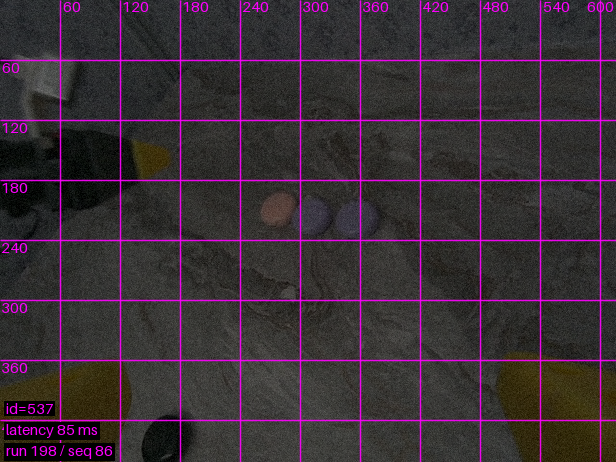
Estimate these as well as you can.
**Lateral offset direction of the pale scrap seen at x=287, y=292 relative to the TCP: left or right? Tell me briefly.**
The pale scrap seen at x=287, y=292? left.

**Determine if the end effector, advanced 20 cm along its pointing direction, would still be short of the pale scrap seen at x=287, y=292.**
yep

